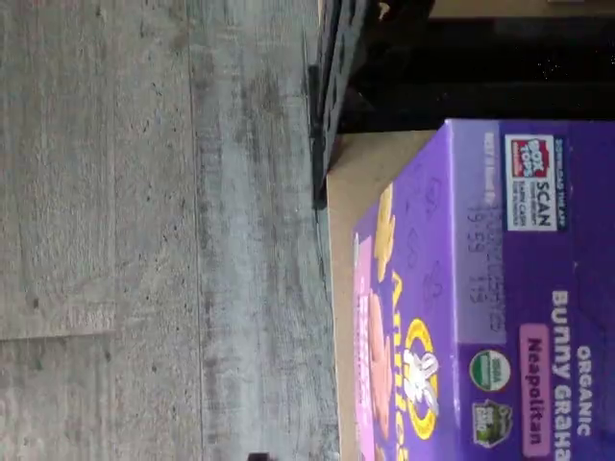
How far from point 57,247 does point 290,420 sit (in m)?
0.202

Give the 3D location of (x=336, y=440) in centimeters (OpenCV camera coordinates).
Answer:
(1.4, 13.7, 40.1)

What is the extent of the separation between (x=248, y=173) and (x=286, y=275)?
8.0cm

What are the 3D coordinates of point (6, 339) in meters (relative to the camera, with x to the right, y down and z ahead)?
(-0.210, 0.067, 0.396)

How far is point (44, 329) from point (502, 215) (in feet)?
1.160

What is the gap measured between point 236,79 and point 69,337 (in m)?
0.219

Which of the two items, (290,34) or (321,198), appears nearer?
(321,198)

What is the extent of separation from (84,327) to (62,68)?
18.9cm

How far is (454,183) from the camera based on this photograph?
0.454ft

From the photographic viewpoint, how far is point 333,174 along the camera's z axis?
1.156ft

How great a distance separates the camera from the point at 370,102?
0.303 m

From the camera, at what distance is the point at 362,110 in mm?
324

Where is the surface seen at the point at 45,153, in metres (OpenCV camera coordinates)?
(-0.193, -0.063, 0.417)

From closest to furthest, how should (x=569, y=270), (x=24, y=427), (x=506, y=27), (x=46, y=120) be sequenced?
1. (x=569, y=270)
2. (x=506, y=27)
3. (x=24, y=427)
4. (x=46, y=120)

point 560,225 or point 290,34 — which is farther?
point 290,34

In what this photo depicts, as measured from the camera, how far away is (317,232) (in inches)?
16.61

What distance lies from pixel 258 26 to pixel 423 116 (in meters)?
0.174

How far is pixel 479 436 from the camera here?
5.21 inches

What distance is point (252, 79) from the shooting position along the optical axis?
17.15 inches

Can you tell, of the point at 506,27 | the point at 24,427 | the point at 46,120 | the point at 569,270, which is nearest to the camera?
the point at 569,270

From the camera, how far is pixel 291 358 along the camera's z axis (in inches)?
16.01

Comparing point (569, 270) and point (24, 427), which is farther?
point (24, 427)

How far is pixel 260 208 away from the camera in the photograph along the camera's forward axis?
1.382ft
